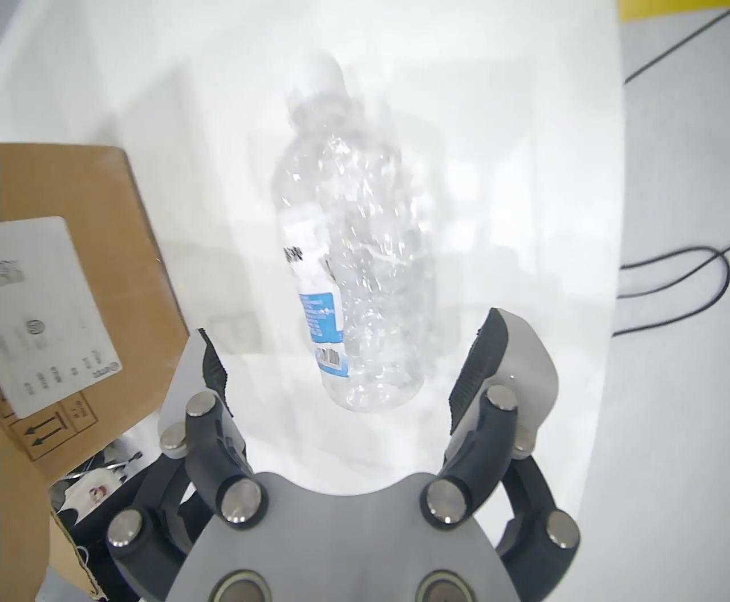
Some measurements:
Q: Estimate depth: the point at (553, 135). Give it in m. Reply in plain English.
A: The depth of the point at (553, 135) is 0.12 m.
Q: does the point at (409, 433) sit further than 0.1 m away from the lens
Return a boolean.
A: true
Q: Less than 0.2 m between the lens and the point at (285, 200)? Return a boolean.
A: true
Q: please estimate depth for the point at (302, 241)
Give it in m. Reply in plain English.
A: The camera depth at the point at (302, 241) is 0.14 m.
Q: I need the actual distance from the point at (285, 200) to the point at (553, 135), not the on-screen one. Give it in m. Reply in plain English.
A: A string stretched from the point at (285, 200) to the point at (553, 135) would measure 0.13 m.
